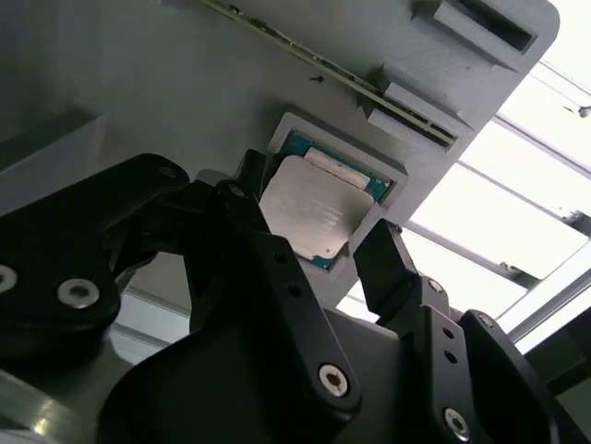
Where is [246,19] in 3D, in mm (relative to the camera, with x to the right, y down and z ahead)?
(-16, -64, 118)

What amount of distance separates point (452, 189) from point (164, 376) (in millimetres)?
152

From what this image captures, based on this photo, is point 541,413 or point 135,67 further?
point 135,67

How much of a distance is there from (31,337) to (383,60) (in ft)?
0.445

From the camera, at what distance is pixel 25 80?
5.95 inches

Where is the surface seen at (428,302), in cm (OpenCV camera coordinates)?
(4.0, 2.5, 10.8)

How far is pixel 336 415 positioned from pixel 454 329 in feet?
0.178

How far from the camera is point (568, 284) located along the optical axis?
0.636ft

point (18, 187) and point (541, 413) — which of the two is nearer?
point (541, 413)

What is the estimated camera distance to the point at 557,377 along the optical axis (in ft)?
4.701

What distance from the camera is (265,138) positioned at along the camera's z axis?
0.517 feet

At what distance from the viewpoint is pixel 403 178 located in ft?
0.493

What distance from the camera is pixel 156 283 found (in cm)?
20.6

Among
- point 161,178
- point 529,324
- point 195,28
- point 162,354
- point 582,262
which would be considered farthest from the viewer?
point 529,324

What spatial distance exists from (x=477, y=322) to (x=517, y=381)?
2.1cm

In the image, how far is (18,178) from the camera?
4.66 inches

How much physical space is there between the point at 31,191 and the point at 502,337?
16.3 cm

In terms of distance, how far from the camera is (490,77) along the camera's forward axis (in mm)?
138

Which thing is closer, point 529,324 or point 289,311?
point 289,311

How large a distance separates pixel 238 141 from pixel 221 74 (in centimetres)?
2.8

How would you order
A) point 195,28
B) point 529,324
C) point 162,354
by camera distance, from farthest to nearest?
1. point 529,324
2. point 195,28
3. point 162,354

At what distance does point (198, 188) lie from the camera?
116mm

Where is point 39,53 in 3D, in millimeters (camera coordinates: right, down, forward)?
(-102, -67, 145)
